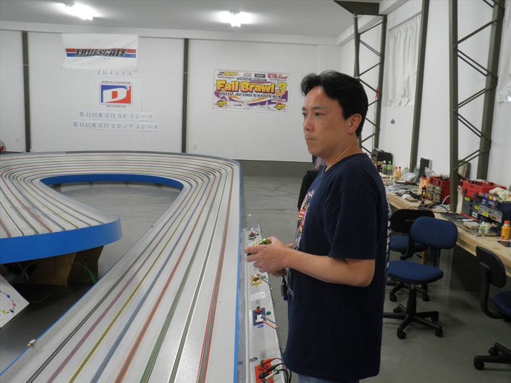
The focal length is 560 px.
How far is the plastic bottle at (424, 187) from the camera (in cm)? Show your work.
Endpoints: (423, 177), (423, 200)
Actual span ~ 25.8 cm
Span in the image = 200 - 177 = 23 px
Distance from the camera = focal length * actual span / span in the image = 560 * 25.8 / 23 = 628.2 cm
